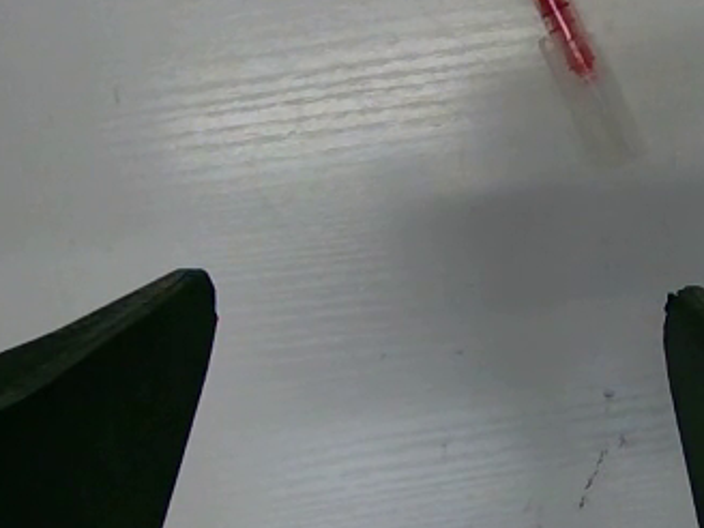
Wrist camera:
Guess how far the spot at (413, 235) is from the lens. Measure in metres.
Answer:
Roughly 0.260 m from the viewpoint.
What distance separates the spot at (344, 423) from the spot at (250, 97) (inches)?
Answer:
roughly 4.2 in
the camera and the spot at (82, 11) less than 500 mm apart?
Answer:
Yep
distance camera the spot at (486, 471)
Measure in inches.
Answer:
10.6 in from the camera.
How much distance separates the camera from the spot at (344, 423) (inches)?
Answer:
I'd estimate 10.9 in.
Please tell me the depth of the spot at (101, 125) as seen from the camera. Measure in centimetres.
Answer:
It's roughly 27.2 cm from the lens.
